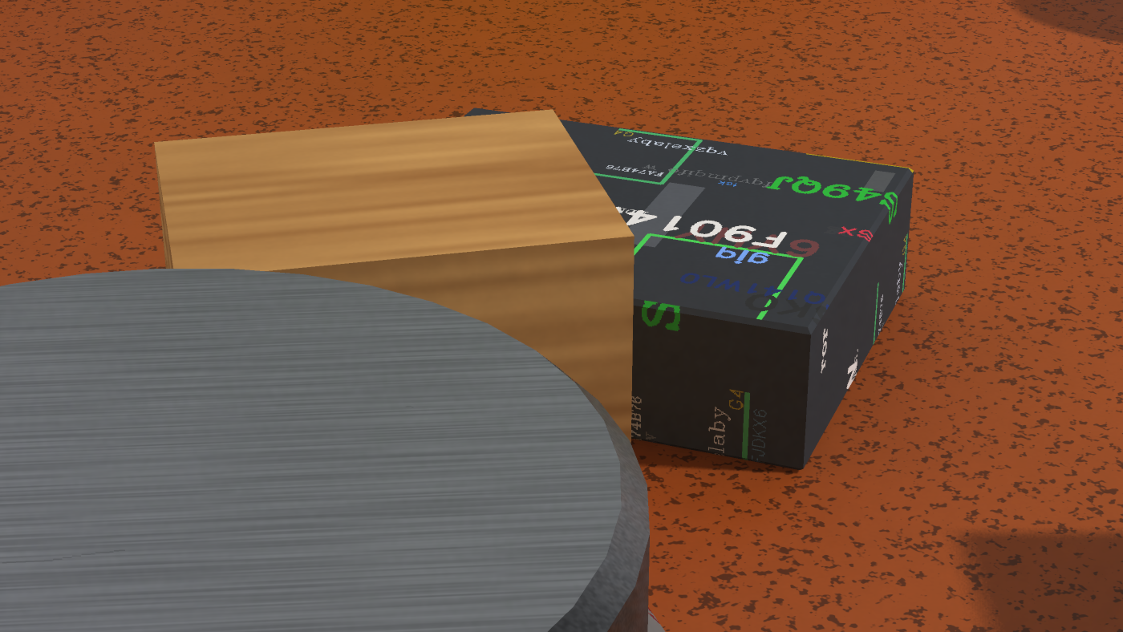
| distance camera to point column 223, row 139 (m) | 0.303 |
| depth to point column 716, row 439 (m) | 0.339 |
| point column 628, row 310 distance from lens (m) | 0.276 |
